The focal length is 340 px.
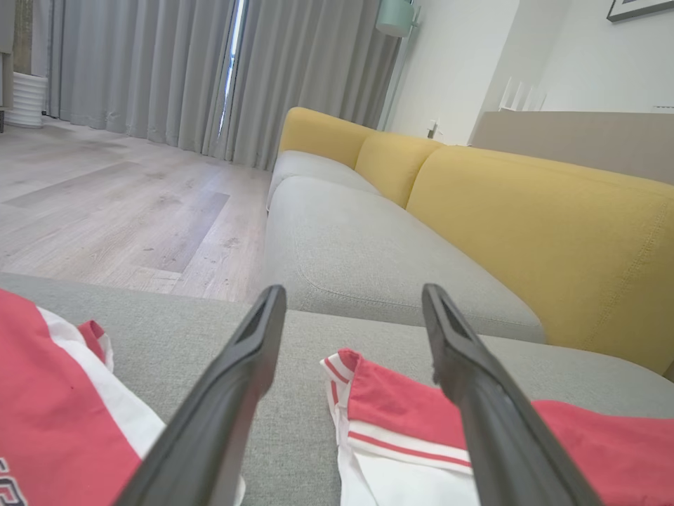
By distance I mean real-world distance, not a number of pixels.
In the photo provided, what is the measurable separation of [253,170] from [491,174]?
8.308 ft

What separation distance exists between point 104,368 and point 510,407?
8.85 inches

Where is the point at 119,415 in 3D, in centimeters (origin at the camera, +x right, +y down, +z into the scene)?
(-12.0, 9.0, 18.8)

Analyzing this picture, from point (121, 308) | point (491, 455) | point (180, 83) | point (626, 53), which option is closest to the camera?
point (491, 455)

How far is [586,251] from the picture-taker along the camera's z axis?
70.2cm

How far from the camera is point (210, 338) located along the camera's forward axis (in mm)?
305

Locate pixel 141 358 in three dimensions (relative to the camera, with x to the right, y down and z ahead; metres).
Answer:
(-0.147, 0.080, 0.258)

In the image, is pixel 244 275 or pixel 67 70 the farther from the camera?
pixel 67 70

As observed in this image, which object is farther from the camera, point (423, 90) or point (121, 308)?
point (423, 90)

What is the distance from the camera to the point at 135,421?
0.619 feet

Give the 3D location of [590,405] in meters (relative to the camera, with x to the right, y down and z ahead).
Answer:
(0.277, 0.167, 0.350)

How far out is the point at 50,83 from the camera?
291.4cm

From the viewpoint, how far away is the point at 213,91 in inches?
125.76

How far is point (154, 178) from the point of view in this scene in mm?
2109

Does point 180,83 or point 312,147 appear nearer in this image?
point 312,147

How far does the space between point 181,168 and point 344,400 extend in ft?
8.755

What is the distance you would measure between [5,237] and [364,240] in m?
1.118

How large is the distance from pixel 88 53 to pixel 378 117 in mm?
2580

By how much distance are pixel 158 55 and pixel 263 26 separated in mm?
939

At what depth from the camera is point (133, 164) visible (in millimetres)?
2315

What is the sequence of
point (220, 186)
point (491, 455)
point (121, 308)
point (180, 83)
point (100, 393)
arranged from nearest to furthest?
point (491, 455), point (100, 393), point (121, 308), point (220, 186), point (180, 83)

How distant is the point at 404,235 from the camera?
0.907 meters

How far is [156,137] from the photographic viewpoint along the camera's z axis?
10.616ft
